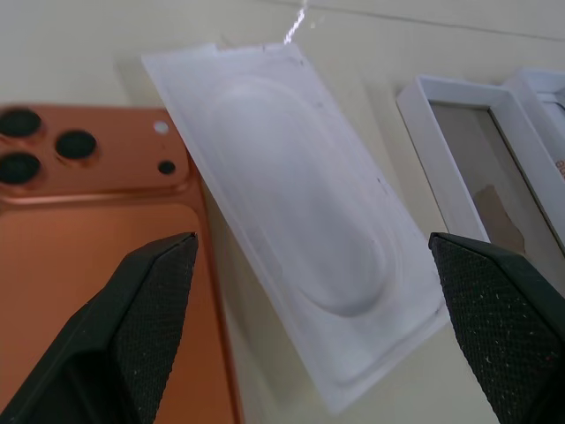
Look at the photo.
Estimate how far from the lens the point at (324, 149) is. Use cm. Round it. Number only. 20
Tell me how far into the scene the point at (105, 150) sits, measured from the camera. Use cm. Round it. Number only. 15
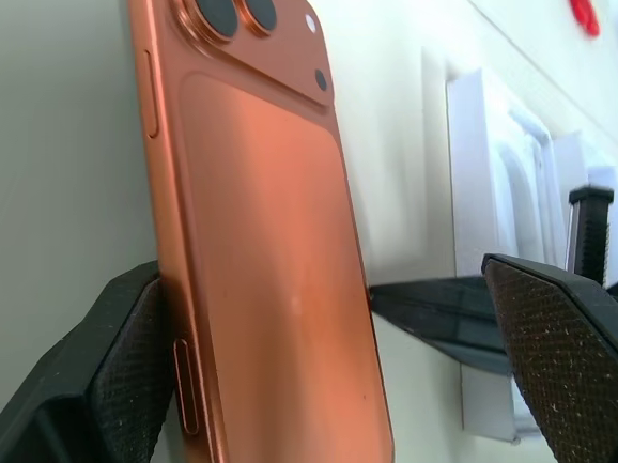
Estimate how far from the lens the point at (47, 264) is. Use cm. Round it. Number only. 9
Tell me how far into the scene the point at (549, 89) sits, measured from the camera. Use cm. Round it. Number only. 38
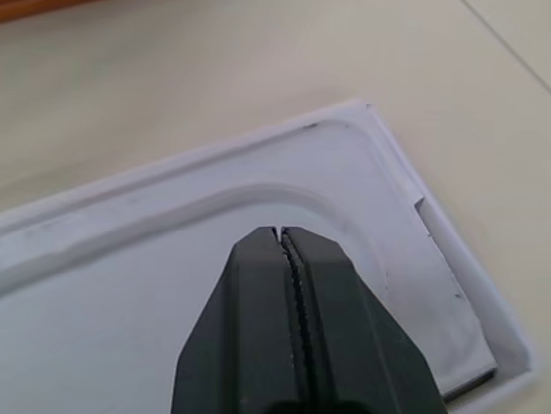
Estimate how far from the lens the point at (480, 4) is. Use cm. Round it. Number only. 25
Tell me how far into the scene the point at (492, 34) sits, measured from the camera. Use cm. Round it. Number only. 24
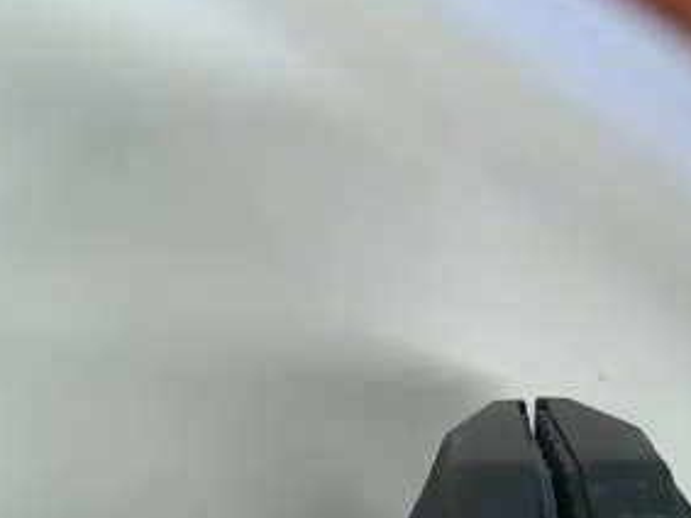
Estimate how far from the lens the point at (677, 343) is. Use cm. Round it. Number only. 12
Tell me how far into the scene the point at (650, 340) sits, measured from the camera. Use cm. Round it. Number only. 12
